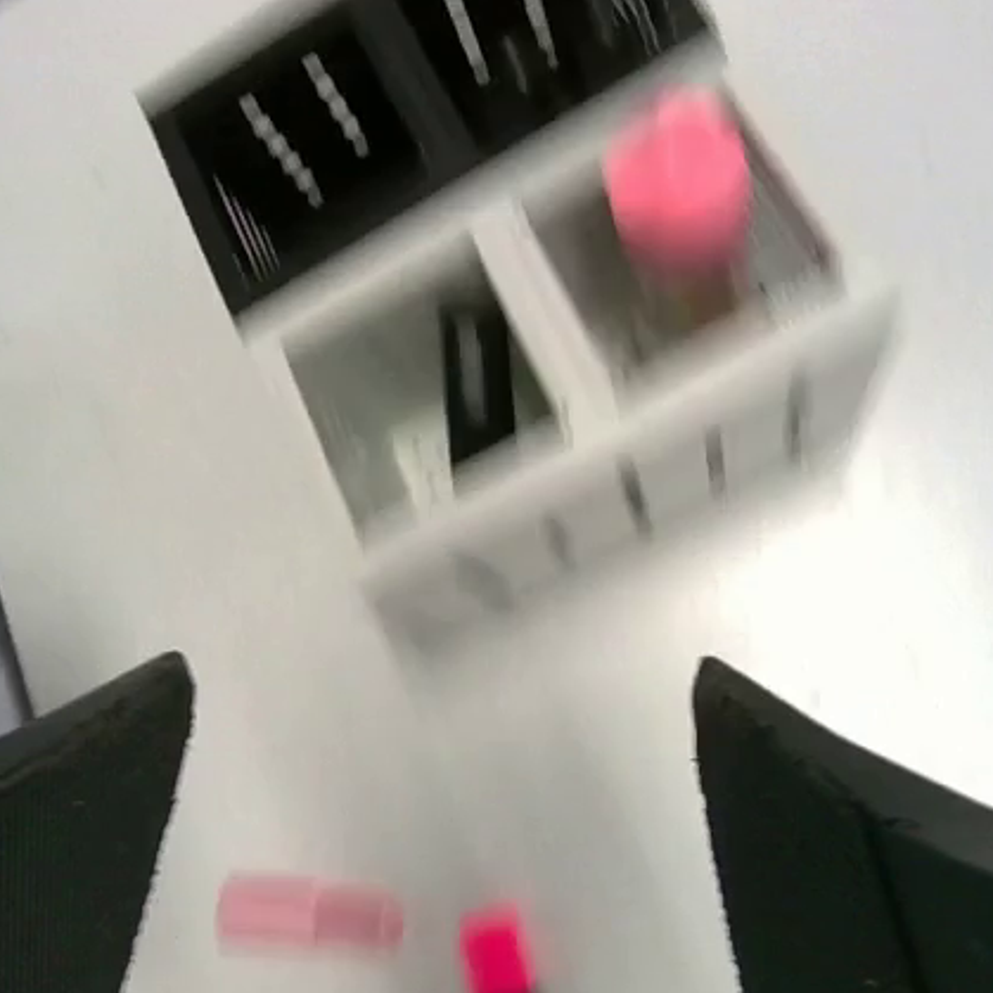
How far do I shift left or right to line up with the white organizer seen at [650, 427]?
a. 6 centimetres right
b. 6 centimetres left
a.
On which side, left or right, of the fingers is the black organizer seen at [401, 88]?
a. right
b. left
b.
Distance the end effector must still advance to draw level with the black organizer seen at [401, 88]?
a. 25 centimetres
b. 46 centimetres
a.
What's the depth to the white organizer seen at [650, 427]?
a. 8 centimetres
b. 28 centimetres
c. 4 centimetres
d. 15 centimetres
b.
